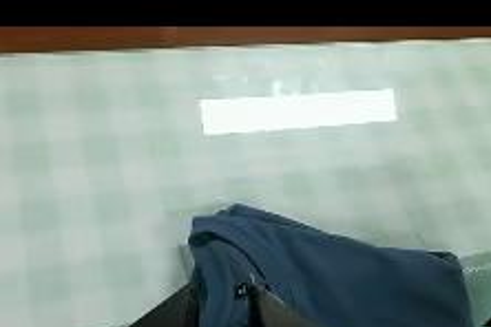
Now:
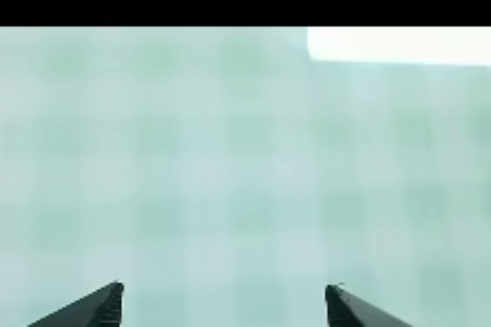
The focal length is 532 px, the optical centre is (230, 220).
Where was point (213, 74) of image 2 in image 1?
[73, 120]
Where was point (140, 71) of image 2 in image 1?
[16, 122]
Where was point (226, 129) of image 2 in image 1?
[85, 155]
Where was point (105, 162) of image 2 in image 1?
out of view
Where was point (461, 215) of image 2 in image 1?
[265, 198]
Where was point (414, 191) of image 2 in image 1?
[230, 185]
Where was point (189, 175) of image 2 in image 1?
[57, 188]
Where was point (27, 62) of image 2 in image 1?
out of view
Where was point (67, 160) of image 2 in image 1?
out of view
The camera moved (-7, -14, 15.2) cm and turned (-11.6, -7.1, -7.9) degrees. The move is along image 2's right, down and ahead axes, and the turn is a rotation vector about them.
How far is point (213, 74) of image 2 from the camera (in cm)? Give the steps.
Same point in image 1: (73, 120)
Lens distortion: small
Without the rotation = (73, 120) rotated by (11.6, 7.1, 7.9) degrees = (158, -10)
Shift in y = -10 - 74 = -84 px
Pixels from centre = -10 - 220 = -230 px
Depth = (focal length × move down - pixels from centre × move ahead) / shift = (532 × (-14) - (-230) × 15.2) / (-84) = (-7448 - (-3496)) / (-84) = -3952 / (-84) = 47.0 cm
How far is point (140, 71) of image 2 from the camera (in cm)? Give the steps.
Same point in image 1: (16, 122)
Lens distortion: small
Without the rotation = (16, 122) rotated by (11.6, 7.1, 7.9) degrees = (101, -14)
Shift in y = -14 - 71 = -85 px
Pixels from centre = -14 - 220 = -234 px
Depth = (focal length × move down - pixels from centre × move ahead) / shift = (532 × (-14) - (-234) × 15.2) / (-85) = (-7448 - (-3556.8)) / (-85) = -3891.2 / (-85) = 45.8 cm
